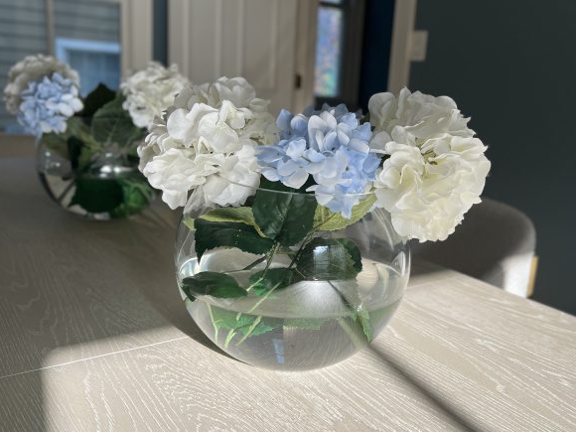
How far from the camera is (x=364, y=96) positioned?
18.9 feet

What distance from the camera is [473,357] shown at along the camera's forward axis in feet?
2.12

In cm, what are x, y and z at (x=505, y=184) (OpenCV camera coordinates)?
(87, -13, 234)

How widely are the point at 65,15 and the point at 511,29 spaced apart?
214 centimetres

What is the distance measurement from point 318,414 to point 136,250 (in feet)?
1.76

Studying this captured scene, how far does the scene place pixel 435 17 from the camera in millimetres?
2621

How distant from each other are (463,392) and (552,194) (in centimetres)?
181

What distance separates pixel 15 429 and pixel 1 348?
0.53 ft

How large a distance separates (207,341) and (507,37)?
2.09m

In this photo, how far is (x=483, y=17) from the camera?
2.41 meters

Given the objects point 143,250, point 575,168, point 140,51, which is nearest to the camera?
point 143,250

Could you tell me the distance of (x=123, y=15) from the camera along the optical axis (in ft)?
10.2

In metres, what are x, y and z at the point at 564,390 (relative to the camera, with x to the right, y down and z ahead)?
(0.28, 0.17, 0.58)

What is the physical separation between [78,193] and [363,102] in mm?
4945

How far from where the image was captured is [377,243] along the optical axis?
55 cm

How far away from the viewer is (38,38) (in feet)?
9.96

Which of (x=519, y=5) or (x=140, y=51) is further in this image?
(x=140, y=51)

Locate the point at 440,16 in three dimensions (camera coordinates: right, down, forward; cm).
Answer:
(67, -87, 260)

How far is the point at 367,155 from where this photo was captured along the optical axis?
481 millimetres

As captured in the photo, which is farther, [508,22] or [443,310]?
[508,22]

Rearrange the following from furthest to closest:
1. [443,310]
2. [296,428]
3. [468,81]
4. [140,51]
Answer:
[140,51], [468,81], [443,310], [296,428]

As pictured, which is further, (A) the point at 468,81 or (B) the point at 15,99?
(A) the point at 468,81

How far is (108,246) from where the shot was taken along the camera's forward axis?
0.99 m
